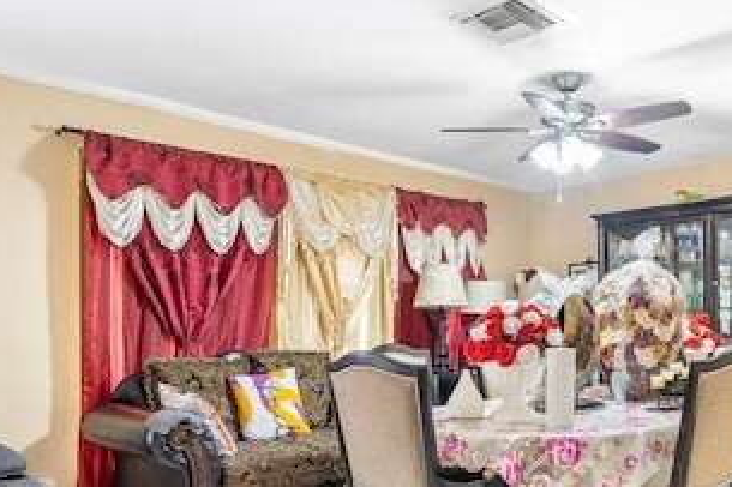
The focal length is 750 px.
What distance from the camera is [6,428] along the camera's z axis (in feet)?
12.9

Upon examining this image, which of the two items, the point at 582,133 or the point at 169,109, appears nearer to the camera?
the point at 582,133

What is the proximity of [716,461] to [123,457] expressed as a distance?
9.24ft

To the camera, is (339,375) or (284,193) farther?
(284,193)

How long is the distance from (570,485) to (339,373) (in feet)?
2.66

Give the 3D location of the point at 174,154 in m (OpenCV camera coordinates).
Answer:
(-1.04, -0.47, 4.57)

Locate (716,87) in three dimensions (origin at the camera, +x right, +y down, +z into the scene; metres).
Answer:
(1.85, -0.82, 3.86)

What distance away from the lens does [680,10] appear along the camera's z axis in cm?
299

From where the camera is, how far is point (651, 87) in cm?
390

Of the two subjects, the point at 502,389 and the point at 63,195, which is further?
the point at 63,195

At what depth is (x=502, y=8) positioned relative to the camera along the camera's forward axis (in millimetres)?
3015

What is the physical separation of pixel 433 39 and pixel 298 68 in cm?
77

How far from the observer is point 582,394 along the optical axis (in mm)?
3334

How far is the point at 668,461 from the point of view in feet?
7.55

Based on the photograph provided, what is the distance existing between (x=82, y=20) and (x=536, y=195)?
4.29 meters

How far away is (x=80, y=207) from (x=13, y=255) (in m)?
0.42

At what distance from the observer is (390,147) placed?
17.7 ft

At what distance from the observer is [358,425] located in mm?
2394

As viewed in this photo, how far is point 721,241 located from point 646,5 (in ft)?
8.51

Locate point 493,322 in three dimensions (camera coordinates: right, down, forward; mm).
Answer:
(471, 291, 2704)

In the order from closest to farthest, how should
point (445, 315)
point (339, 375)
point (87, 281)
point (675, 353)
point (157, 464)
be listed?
point (339, 375)
point (675, 353)
point (157, 464)
point (87, 281)
point (445, 315)

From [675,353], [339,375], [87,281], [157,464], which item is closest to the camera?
[339,375]

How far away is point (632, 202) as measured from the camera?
6003 mm
